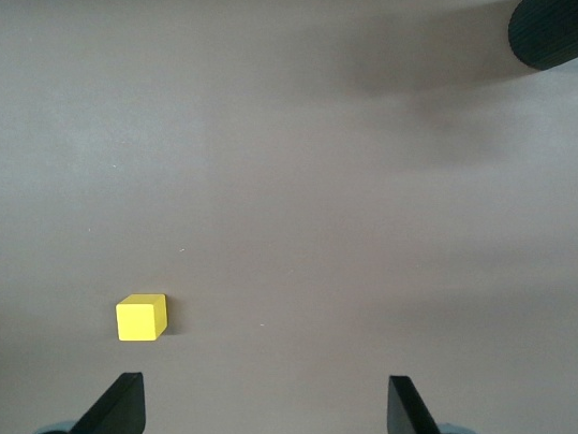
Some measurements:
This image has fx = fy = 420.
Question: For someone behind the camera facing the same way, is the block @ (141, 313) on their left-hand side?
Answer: Yes

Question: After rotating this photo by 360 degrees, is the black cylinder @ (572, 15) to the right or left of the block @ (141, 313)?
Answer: Right

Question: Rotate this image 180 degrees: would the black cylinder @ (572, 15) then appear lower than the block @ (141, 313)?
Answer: Yes

